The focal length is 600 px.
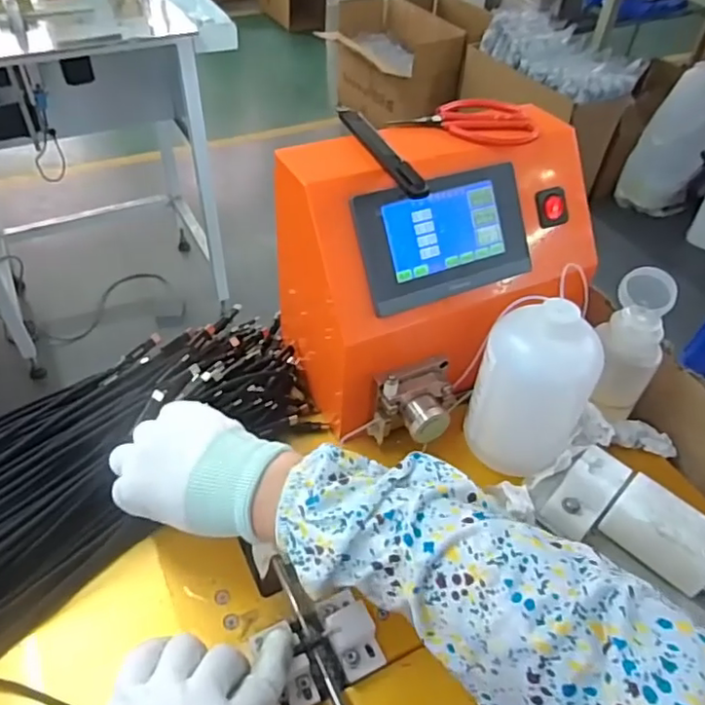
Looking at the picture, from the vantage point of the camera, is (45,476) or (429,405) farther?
(429,405)

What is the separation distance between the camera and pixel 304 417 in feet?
1.643

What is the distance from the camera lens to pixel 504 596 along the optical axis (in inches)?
10.93

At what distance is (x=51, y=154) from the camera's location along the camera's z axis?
130.0 cm

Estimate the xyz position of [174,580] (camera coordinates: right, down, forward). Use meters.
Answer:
(-0.119, 0.153, 0.404)

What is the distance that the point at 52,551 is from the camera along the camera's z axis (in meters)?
0.392

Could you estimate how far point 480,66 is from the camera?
2.050 m

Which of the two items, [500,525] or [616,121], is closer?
[500,525]

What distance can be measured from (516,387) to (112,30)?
1.303m

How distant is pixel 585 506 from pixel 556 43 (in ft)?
6.439

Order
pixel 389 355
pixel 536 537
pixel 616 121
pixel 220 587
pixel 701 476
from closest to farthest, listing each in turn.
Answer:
pixel 536 537, pixel 220 587, pixel 389 355, pixel 701 476, pixel 616 121

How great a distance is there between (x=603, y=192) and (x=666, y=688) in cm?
213.0

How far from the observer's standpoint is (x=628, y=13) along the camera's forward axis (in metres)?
2.270

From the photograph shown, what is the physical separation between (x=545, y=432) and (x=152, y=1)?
4.212 feet

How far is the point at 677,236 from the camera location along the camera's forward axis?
2.058 meters

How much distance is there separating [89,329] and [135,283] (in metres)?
0.250

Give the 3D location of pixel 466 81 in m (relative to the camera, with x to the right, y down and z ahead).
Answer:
(0.407, -0.965, 2.141)

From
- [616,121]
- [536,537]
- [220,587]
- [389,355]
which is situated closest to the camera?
[536,537]

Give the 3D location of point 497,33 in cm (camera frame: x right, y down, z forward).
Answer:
(47.7, -105.1, 198.5)

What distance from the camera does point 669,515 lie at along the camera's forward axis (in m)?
0.405

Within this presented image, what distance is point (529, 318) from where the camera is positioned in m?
0.411

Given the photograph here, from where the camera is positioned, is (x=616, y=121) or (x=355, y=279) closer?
(x=355, y=279)

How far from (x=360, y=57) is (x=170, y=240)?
1145mm
